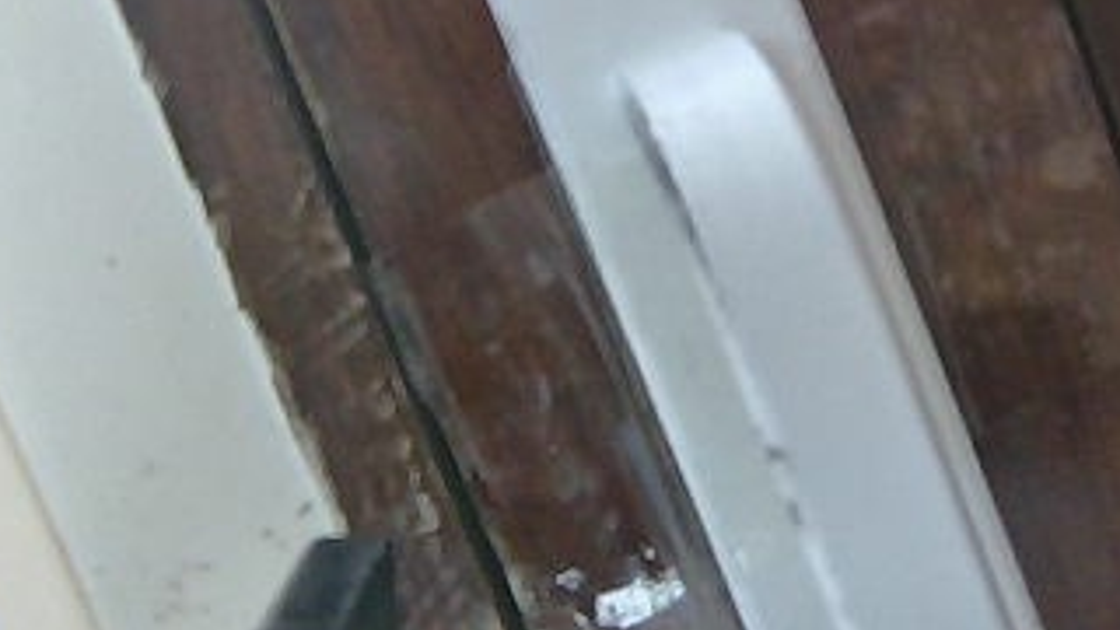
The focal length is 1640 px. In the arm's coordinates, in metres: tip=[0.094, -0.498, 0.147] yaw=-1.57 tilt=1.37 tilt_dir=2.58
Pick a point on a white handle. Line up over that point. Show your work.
White handle: at (813, 453)
Spot straight below the gripper: (966, 492)
Error right in the image ≈ -0.006 m
Error up in the image ≈ 0.021 m
Image right, in the arm's axes = (cos(yaw), sin(yaw)) = (cos(-1.57), sin(-1.57)) = (0.001, -1.000)
Image up, in the arm's axes = (-sin(yaw), cos(yaw)) = (1.000, 0.001)
Move = error right · image right + error up · image up = -0.006 · (0.001, -1.000) + 0.021 · (1.000, 0.001) = (0.021, 0.006) m
Goal = tip + move = (0.094, -0.498) + (0.021, 0.006) = (0.115, -0.492) m
Length of the move = √(0.021² + 0.006²) = 0.022 m
Already lined up (within 0.02 m)? 0.022 ≥ 0.02, so no
